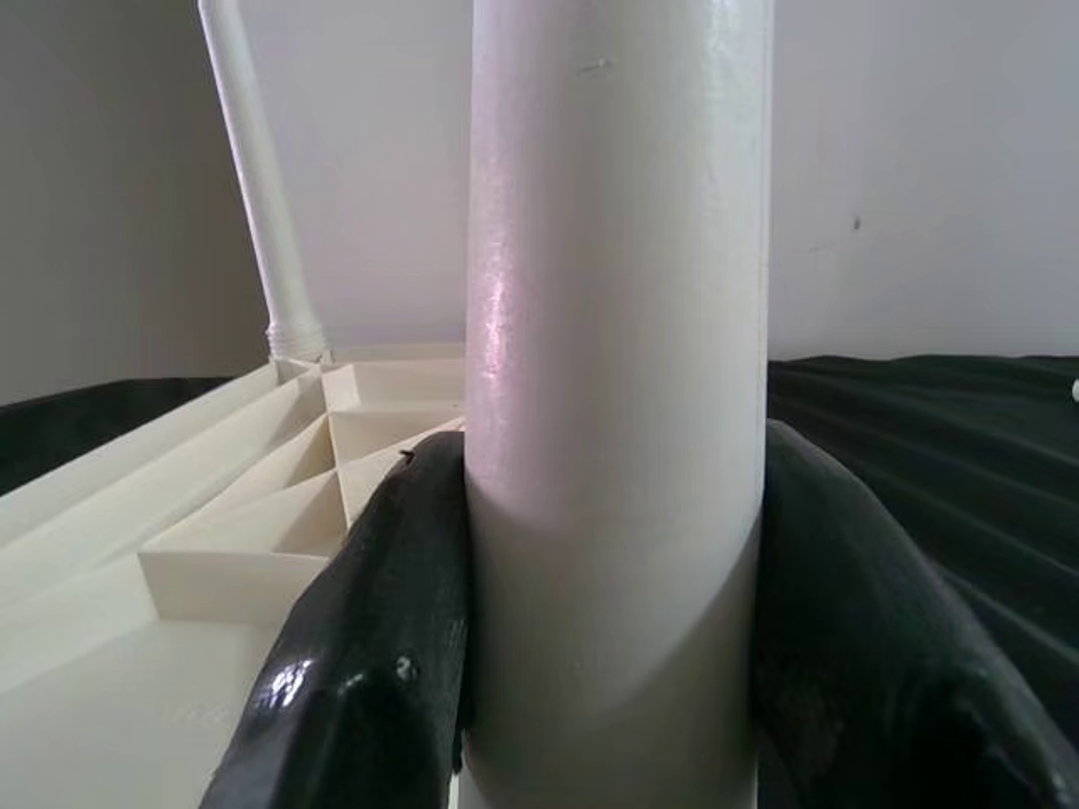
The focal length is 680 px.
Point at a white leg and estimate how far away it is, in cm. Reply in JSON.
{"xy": [619, 110], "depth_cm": 6.3}
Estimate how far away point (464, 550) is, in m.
0.071
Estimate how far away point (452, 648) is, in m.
0.063
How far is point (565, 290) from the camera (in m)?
0.065
